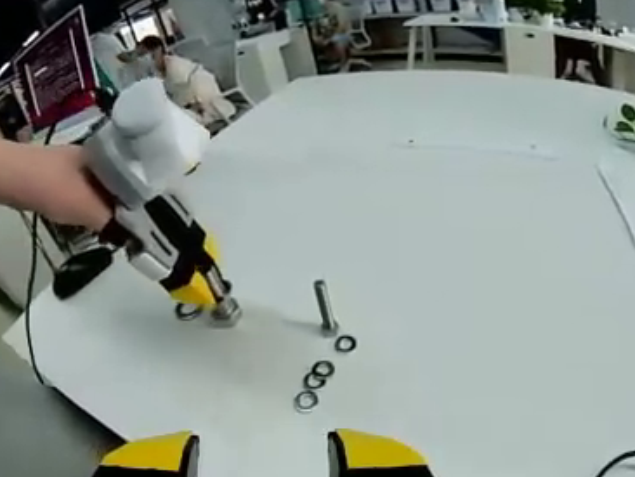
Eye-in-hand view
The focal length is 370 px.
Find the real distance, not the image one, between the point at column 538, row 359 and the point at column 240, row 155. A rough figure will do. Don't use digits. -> sixty-four centimetres
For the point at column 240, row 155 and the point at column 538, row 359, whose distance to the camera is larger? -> the point at column 240, row 155
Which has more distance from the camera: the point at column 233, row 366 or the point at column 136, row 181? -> the point at column 233, row 366
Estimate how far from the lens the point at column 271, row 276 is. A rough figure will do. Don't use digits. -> forty centimetres
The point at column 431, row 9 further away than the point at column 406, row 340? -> yes
